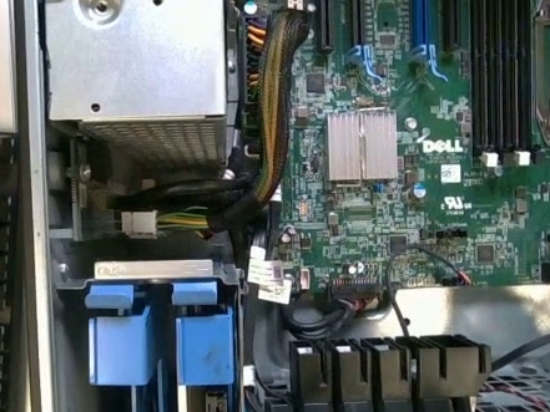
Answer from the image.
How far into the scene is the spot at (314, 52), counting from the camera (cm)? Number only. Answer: 33.3
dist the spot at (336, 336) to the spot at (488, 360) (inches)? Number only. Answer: 4.0
